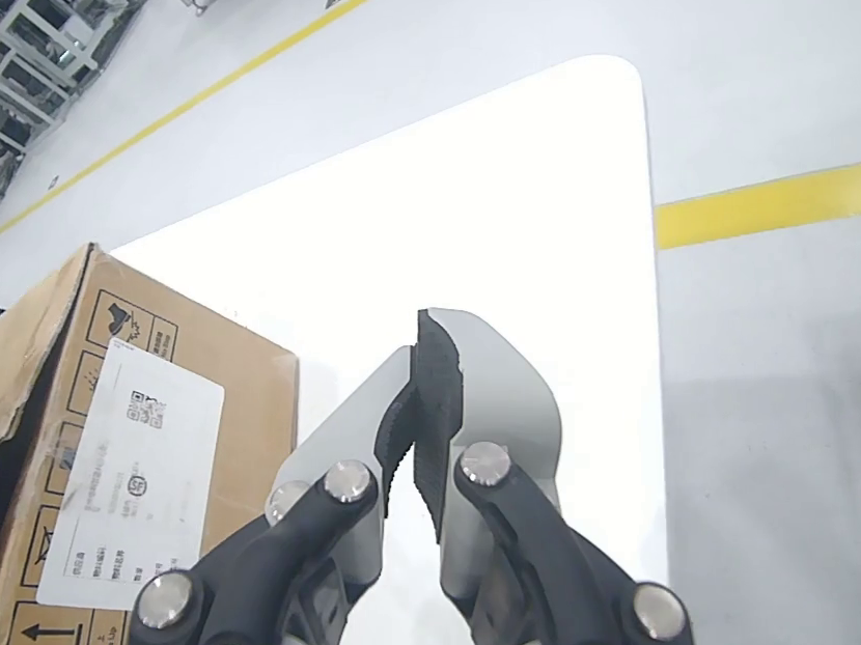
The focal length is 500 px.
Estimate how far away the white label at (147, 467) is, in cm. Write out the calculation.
Real size ≈ 12.4 cm
Edges: (107, 608), (177, 366)
Size in the image = √((177 − 107)² + (608 − 366)²) = 252 px
Depth = focal length × real size ÷ size in the image = 500 × 12.4 ÷ 252 = 24.6 cm
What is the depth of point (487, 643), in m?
0.085
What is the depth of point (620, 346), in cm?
25.1
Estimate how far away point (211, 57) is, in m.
2.683
